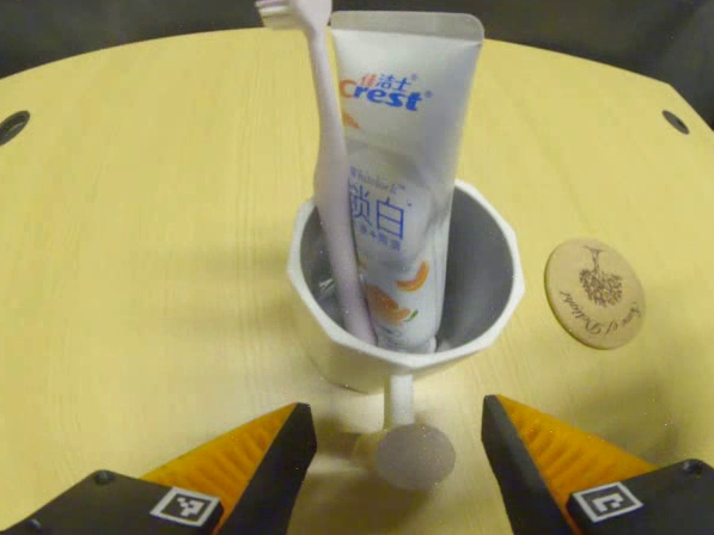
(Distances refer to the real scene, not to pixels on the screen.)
How far from pixel 602,111 is pixel 129,69? Roughly is fine.
Answer: about 584 mm
How far does pixel 602,111 lie from the point of view of this shot? Roughly is fine.
Answer: about 373 mm
What depth would a depth sensor at the camera report for pixel 129,69? Roughly is fine.
Answer: about 331 mm
Roughly how far is pixel 536,241 from pixel 193,227 in the actual scene? Roughly is fine.
Answer: about 246 mm
Tell me if pixel 197,148 is beyond 450 mm from the camera.
Answer: nope
